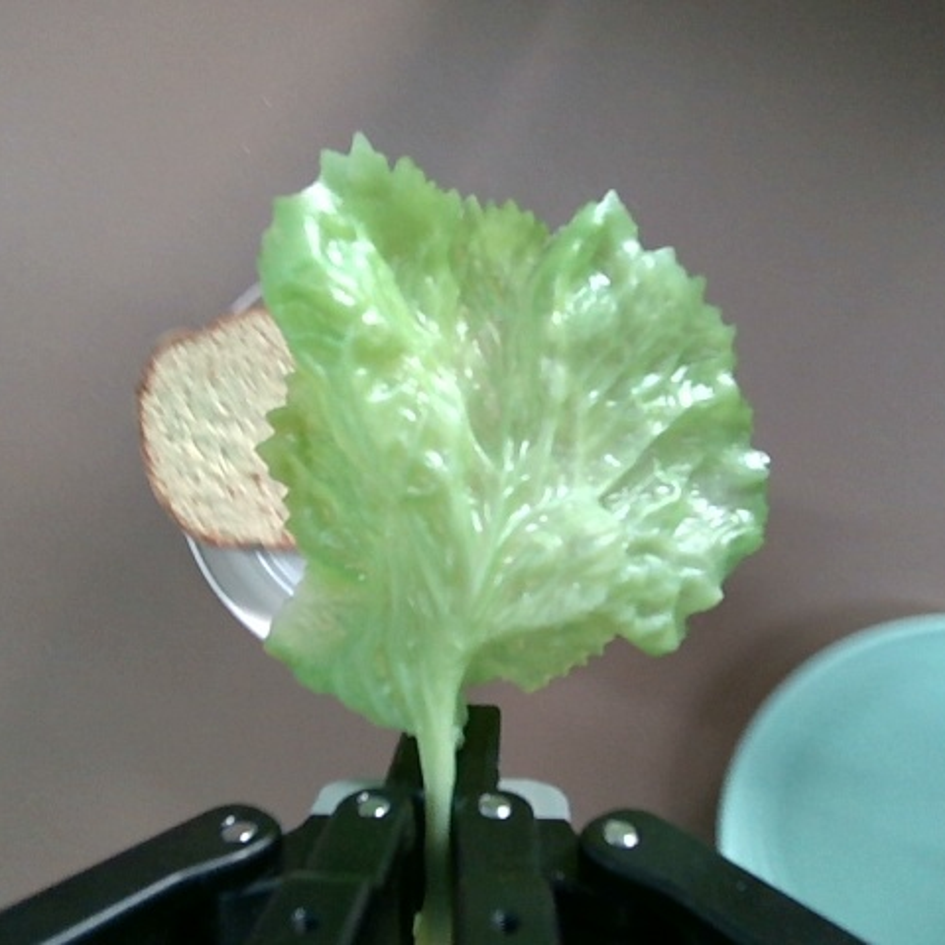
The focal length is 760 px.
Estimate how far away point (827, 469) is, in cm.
34.4
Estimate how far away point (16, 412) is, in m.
0.401
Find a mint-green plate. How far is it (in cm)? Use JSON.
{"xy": [928, 786], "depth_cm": 33.5}
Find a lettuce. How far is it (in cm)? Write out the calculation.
Pixel: (522, 471)
Opposite edges: (269, 649), (639, 246)
Apparent span = sqrt((639 - 269)^2 + (649 - 246)^2) = 547 px
Real span ≈ 10.1 cm
Depth = focal length * real span / apparent span = 760 * 10.1 / 547 = 14.0 cm
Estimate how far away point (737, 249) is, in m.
0.348
